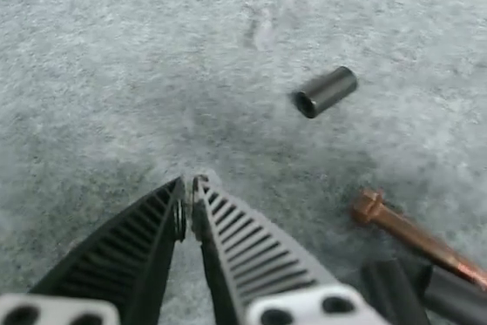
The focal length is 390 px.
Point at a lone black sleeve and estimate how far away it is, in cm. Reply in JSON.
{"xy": [326, 90], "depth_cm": 22.7}
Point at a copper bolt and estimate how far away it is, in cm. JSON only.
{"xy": [413, 234], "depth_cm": 17.9}
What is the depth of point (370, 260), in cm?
18.2
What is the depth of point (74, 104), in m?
0.255
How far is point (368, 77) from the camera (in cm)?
24.9
